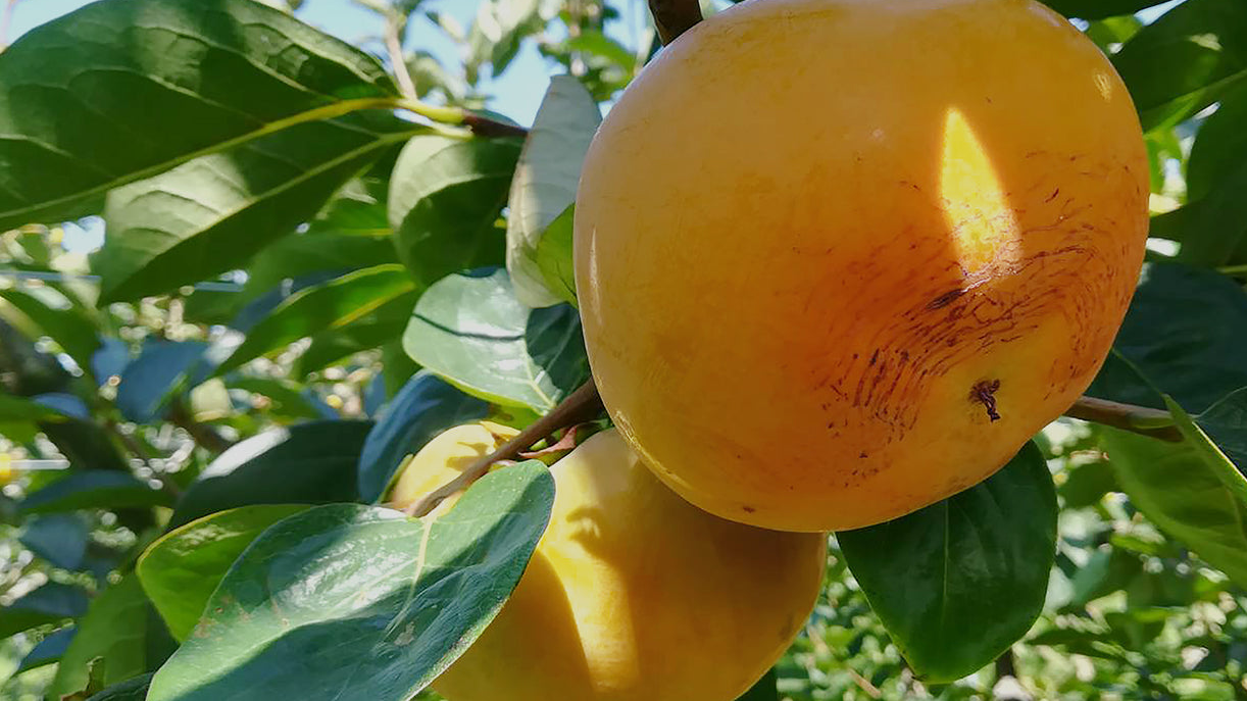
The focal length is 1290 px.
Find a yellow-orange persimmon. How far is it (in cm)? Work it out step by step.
Position in the image: (858, 246)
Edges: (619, 428), (1101, 56)
Apparent span = √((1101 − 619)² + (428 − 56)²) = 609 px
Actual span ≈ 7.1 cm
Depth = focal length × actual span ÷ apparent span = 1290 × 7.1 ÷ 609 = 15.0 cm
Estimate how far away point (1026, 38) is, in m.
0.153
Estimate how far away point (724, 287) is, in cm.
14.6
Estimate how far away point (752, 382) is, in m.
0.147
